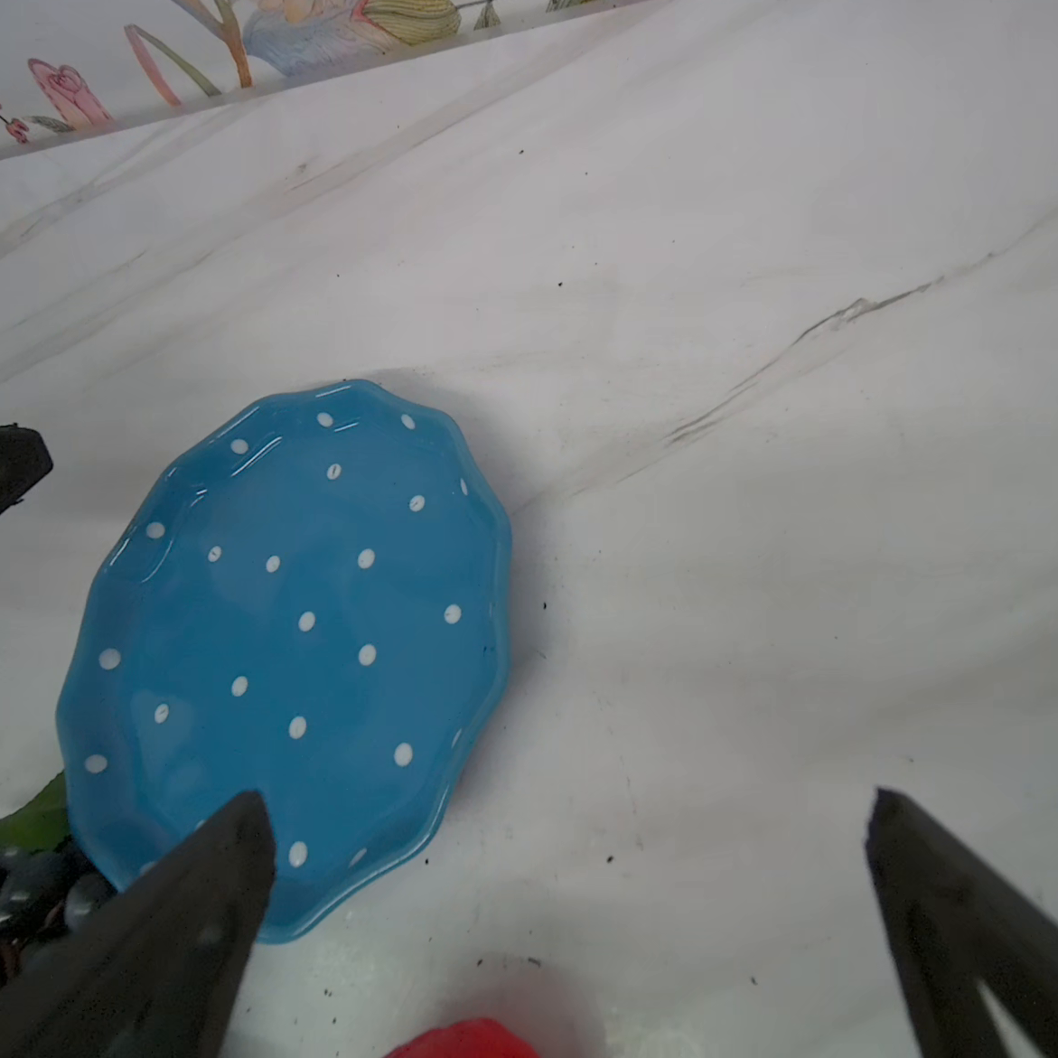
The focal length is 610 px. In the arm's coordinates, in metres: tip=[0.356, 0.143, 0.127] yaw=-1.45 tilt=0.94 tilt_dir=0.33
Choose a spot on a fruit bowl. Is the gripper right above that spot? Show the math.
Fruit bowl: at (290, 660)
Going straight down, the gripper lands at: (666, 825)
Error right in the picture ≈ -0.146 m
Error up in the picture ≈ 0.053 m
Picture right, in the arm's axes = (cos(yaw), sin(yaw)) = (cos(-1.45), sin(-1.45)) = (0.121, -0.993)
Picture up, in the arm's axes = (-sin(yaw), cos(yaw)) = (0.993, 0.121)
Move = error right × picture right + error up × picture up = -0.146 × (0.121, -0.993) + 0.053 × (0.993, 0.121) = (0.035, 0.151) m
Goal = tip + move = (0.356, 0.143) + (0.035, 0.151) = (0.391, 0.294) m
Distance to move = √(0.035² + 0.151²) = 0.155 m
Lined up (within 0.02 m)? 0.155 ≥ 0.02, so no
